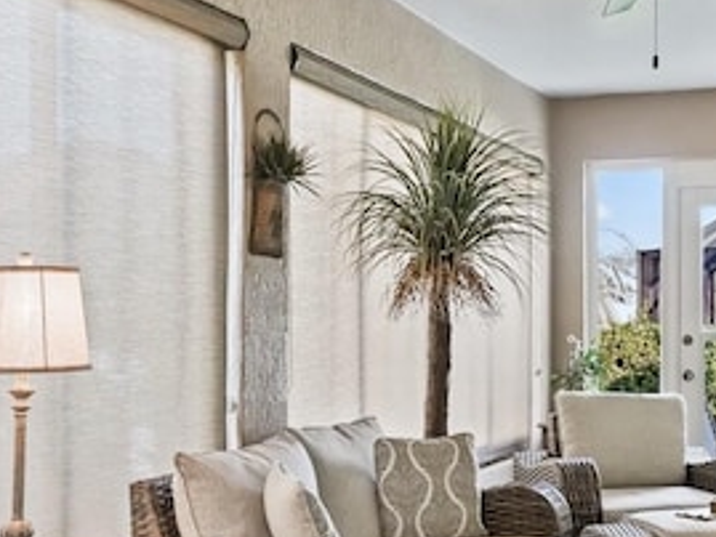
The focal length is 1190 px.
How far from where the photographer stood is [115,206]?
3.37 m

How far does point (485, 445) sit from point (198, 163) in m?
2.89

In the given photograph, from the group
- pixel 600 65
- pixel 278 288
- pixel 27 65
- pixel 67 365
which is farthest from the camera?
pixel 600 65

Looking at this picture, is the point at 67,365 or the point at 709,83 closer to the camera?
the point at 67,365

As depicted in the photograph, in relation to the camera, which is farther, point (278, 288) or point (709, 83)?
point (709, 83)

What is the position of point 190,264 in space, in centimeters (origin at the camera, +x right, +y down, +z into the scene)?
(-50, -1, 369)

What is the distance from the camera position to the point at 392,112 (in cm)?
500

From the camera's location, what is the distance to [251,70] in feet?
13.1

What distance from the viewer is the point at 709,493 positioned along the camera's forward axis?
4880mm

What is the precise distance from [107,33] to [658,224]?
4.32 meters

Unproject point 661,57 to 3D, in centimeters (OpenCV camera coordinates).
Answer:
(153, -107, 590)

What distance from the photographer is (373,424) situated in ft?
13.8

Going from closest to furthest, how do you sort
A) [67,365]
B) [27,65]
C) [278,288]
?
[67,365] < [27,65] < [278,288]

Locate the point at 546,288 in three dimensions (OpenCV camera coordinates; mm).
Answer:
(1137, 119, 7048)

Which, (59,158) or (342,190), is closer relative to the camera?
(59,158)

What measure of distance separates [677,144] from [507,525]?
11.4 ft

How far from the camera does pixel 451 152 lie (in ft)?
14.5

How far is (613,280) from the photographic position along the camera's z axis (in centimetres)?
702

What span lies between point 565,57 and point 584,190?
1271 millimetres

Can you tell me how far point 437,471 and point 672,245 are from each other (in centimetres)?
343

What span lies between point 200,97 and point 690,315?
154 inches

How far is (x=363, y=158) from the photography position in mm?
4866

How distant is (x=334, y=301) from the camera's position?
15.1 ft
